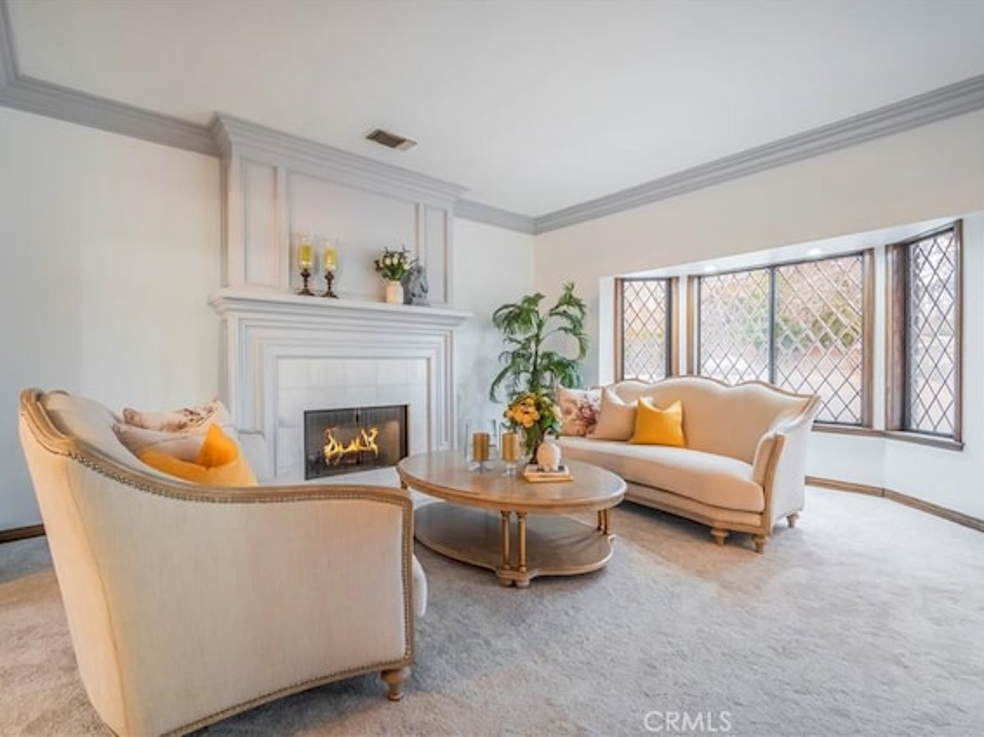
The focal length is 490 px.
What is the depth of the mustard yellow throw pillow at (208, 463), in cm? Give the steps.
Opposite edges: (138, 454), (246, 459)
True size ≈ 35.5 cm
Size in pixels = √((246 − 138)² + (459 − 454)²) = 108 px
Distance from the camera = focal length × true size ÷ size in pixels = 490 × 35.5 ÷ 108 = 161.1 cm
